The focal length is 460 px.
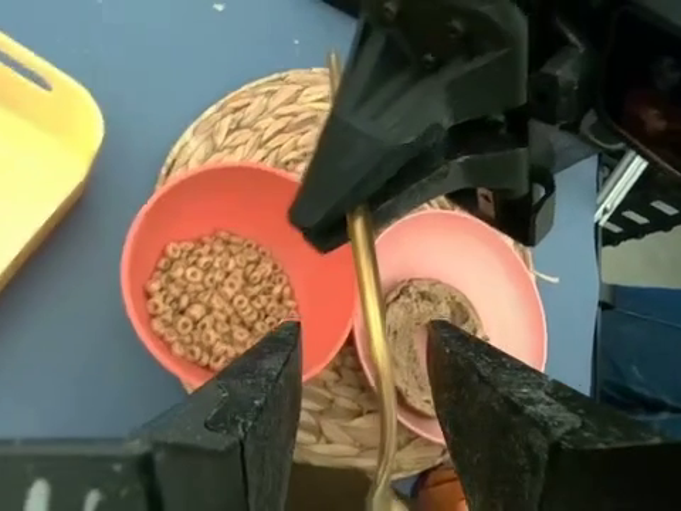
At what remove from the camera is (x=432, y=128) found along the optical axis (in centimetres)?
13.6

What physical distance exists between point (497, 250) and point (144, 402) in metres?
0.33

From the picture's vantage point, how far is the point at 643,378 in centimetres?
73.9

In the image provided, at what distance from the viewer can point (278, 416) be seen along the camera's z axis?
0.236ft

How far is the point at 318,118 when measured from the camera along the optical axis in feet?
1.40

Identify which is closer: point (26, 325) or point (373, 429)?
point (26, 325)

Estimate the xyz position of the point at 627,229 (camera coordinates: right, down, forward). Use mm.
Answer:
(450, -41, 721)

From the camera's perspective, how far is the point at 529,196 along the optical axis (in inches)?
7.40

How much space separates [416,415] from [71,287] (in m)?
0.27

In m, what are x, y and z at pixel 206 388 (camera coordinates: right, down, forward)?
(-0.020, 0.020, 0.069)

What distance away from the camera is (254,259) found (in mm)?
343

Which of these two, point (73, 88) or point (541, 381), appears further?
point (73, 88)

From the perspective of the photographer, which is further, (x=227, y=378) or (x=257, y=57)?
(x=257, y=57)

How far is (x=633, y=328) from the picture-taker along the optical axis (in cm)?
76.0

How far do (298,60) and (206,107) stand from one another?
109 mm

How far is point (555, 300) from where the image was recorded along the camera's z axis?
0.49 meters

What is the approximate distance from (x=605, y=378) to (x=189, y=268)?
74.2cm

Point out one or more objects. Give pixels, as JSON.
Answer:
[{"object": "gold spoon", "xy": [375, 324]}]
